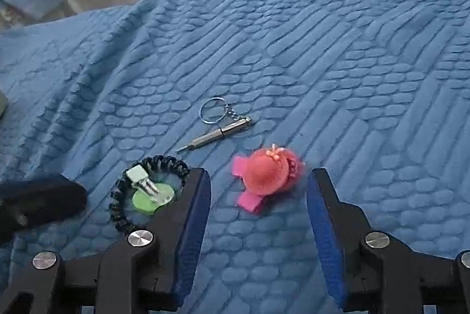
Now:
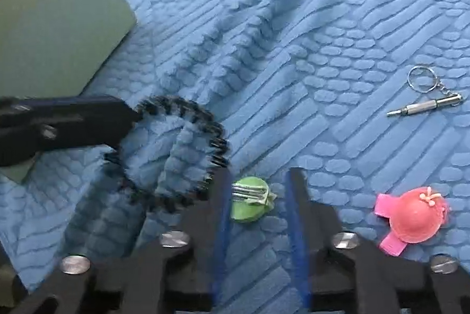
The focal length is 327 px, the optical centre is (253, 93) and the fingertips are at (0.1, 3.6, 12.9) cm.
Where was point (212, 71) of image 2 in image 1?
[46, 138]
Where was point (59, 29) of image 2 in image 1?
out of view
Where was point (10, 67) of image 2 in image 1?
out of view
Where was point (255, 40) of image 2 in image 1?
[75, 105]
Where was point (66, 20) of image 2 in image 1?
out of view
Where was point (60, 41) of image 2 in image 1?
out of view
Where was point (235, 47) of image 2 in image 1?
[60, 114]
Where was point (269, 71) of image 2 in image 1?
[85, 130]
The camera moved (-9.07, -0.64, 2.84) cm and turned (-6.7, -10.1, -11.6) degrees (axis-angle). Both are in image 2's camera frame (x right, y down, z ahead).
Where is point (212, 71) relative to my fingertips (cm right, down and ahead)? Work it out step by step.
Match in image 1: (46, 138)
Lens distortion: too large to triangulate
Estimated depth ≈ 19.9 cm
Right of the camera = (x - centre x) × depth / focal length = (212 - 253) × 19.9 / 327 = -2.5 cm
Down from the camera = (y - centre y) × depth / focal length = (71 - 93) × 19.9 / 327 = -1.3 cm
Offset = (right, down, depth) - fingertips = (-2.5, -1.3, 19.9) - (0.1, 3.6, 12.9) = (-2.6, -4.9, 7.0) cm
Is that point where the fingertips would close? no
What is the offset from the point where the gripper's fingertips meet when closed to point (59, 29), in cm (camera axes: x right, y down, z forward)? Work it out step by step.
Match in image 1: out of view, so can't triangulate
Estimated depth ≈ 20.6 cm
Right of the camera ≈ -14.2 cm
Down from the camera ≈ -4.7 cm
Offset = (right, down, depth) - fingertips = (-14.2, -4.7, 20.6) - (0.1, 3.6, 12.9) = (-14.3, -8.3, 7.7) cm
Is that point where the fingertips would close? no
